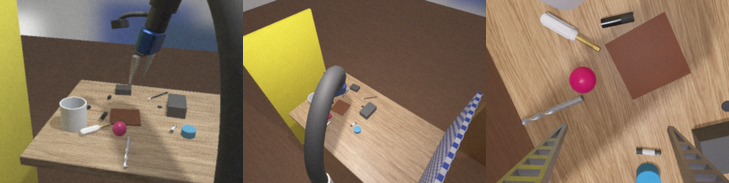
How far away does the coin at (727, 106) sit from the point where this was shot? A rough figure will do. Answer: ~28 centimeters.
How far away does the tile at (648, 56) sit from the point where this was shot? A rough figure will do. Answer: ~28 centimeters.
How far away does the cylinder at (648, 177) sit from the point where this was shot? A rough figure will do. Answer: ~31 centimeters.
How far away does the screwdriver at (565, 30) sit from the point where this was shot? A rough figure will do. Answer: ~28 centimeters.
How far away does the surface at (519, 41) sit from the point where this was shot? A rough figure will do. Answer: ~31 centimeters.
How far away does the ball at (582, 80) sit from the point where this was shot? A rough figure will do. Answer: ~27 centimeters.
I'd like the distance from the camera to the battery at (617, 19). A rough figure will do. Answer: ~26 centimeters.
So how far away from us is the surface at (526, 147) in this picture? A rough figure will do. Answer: ~151 centimeters.
